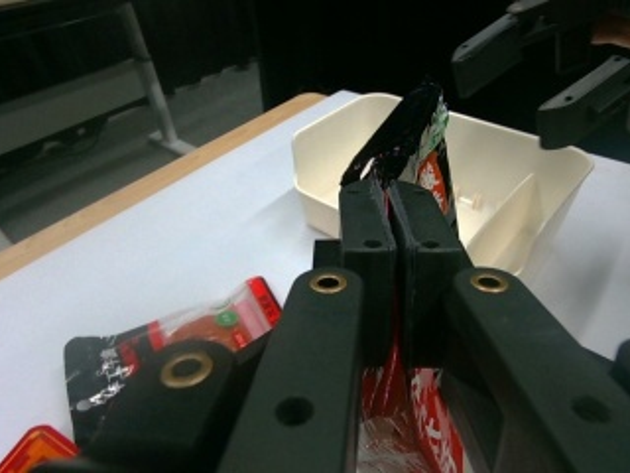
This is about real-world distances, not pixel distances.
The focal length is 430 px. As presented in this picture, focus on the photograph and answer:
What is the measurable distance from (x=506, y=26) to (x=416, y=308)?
190mm

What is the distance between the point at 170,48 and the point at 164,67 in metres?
0.106

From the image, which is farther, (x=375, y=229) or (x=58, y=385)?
(x=58, y=385)

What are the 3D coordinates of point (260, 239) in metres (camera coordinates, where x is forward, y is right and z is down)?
(0.430, -0.052, 0.003)

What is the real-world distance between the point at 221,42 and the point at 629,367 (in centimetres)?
275.5

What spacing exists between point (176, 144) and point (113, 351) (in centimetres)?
173.9

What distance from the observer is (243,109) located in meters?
2.237

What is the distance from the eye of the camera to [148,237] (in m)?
0.448

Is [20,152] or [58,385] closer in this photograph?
[58,385]

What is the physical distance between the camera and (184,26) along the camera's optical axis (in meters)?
2.316

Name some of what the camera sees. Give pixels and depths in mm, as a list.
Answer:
- white container (331, 158): 440 mm

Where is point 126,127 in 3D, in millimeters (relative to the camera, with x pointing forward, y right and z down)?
(2224, -933, -547)

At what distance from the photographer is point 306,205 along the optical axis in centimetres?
40.9

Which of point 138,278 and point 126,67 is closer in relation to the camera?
point 138,278

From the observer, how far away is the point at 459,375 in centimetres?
7.6

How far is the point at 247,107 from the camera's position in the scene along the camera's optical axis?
7.376ft

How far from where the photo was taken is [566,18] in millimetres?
207

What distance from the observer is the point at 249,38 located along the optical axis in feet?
8.580
